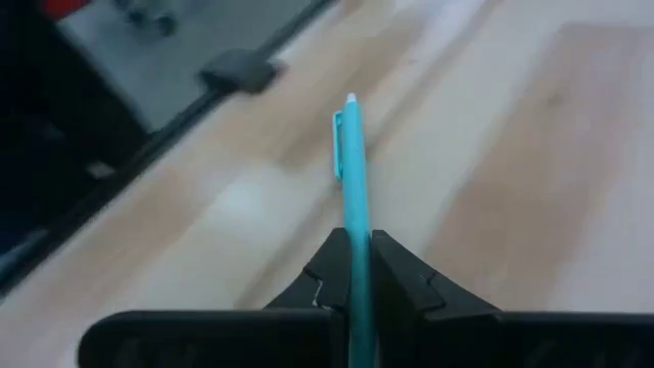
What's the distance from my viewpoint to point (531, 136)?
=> I'd estimate 12.4cm.
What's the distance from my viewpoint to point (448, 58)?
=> I'd estimate 16.4cm.
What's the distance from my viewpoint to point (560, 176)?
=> I'd estimate 11.2cm.
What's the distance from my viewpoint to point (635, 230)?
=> I'd estimate 9.6cm.
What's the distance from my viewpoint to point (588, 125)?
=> I'd estimate 12.1cm.
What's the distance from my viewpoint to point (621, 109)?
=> I'd estimate 12.2cm.
